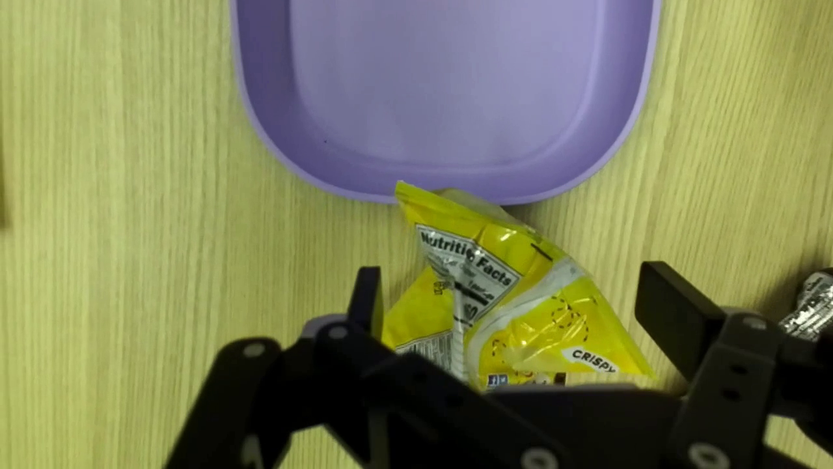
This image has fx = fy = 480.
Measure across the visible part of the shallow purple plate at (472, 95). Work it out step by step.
Physical span ≈ 17.5 cm
Edge pixels: (245, 102), (641, 102)
Span in pixels = 641 - 245 = 396 px
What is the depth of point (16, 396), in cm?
26.3
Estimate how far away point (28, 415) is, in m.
0.265
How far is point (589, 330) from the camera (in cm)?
18.5
